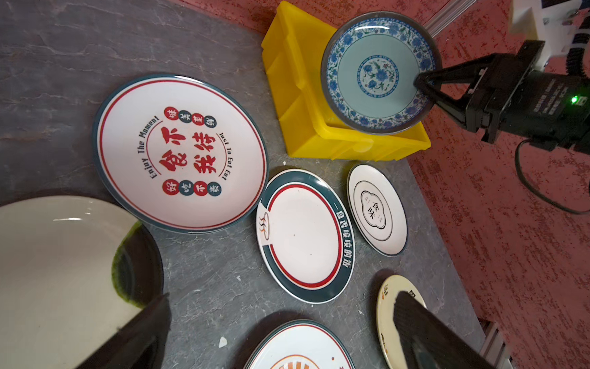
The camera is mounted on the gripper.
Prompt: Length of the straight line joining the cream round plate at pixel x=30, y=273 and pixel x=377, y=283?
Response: 43.8 cm

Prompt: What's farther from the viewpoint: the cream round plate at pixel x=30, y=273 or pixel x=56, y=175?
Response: pixel x=56, y=175

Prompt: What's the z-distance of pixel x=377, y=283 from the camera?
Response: 41.3 cm

